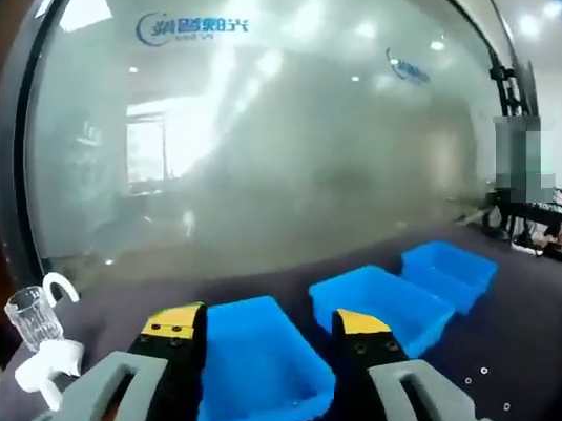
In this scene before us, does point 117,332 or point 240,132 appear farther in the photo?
point 240,132

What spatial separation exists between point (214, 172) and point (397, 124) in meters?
0.498

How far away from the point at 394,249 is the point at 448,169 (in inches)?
17.78

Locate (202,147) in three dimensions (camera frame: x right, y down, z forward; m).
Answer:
(-0.146, -0.119, 0.388)

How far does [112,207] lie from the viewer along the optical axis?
351mm

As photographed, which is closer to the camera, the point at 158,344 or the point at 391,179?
the point at 158,344

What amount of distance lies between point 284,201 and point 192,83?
30.5 centimetres

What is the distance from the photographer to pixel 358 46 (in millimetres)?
446

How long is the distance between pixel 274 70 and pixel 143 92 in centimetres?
27.1

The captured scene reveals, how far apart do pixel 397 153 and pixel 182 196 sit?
1.799ft

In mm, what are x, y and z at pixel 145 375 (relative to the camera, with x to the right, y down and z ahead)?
(-43, 52, 46)

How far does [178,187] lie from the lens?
38.8 cm

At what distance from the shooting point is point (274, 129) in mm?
423

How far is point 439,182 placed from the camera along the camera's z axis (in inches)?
25.79

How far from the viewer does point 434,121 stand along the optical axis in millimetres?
596

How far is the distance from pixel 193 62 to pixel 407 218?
0.693 metres

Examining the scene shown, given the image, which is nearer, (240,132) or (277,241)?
(240,132)

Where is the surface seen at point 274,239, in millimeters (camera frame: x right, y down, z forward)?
(-13, 61, 466)

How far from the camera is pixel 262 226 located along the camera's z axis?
0.452 meters

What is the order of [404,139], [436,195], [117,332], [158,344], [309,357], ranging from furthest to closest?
[436,195] > [404,139] > [117,332] > [309,357] > [158,344]

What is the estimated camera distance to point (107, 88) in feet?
0.995

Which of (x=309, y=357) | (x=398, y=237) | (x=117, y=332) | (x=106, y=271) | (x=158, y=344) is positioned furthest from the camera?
(x=398, y=237)

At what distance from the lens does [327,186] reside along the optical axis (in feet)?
1.590
